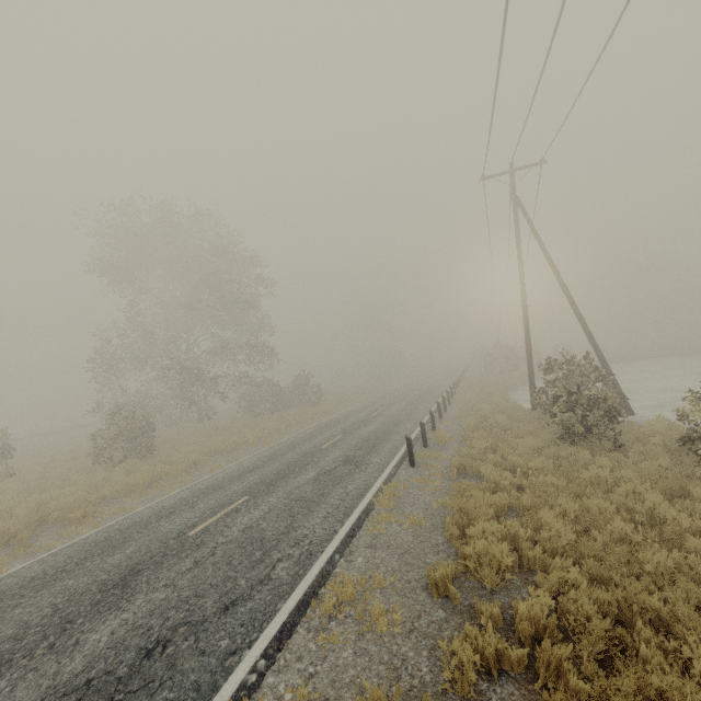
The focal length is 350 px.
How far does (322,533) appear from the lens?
24.8 feet

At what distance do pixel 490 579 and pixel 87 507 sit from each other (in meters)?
12.7

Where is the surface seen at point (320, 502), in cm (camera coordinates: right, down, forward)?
(-79, 400, 925)

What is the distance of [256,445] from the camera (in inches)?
760

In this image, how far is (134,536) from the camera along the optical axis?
8.66 m

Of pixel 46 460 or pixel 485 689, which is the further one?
pixel 46 460

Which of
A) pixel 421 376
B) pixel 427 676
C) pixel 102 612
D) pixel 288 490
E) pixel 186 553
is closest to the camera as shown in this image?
pixel 427 676

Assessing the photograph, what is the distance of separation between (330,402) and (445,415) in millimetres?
15741

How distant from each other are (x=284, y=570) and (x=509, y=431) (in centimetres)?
1076

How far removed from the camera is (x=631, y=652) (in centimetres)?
416

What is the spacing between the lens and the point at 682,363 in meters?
31.3

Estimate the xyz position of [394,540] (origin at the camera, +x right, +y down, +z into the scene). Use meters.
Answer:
(0.92, 3.92, 7.23)

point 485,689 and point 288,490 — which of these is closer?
point 485,689

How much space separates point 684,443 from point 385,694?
937cm

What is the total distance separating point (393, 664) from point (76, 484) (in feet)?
54.5

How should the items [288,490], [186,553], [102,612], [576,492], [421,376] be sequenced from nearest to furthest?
[102,612] < [186,553] < [576,492] < [288,490] < [421,376]

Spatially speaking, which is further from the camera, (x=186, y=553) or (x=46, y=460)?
(x=46, y=460)

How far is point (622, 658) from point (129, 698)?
5495 mm

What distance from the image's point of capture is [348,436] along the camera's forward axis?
1677cm

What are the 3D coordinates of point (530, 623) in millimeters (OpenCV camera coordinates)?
(2299, 3487, 4473)

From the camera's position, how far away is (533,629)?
14.2 ft
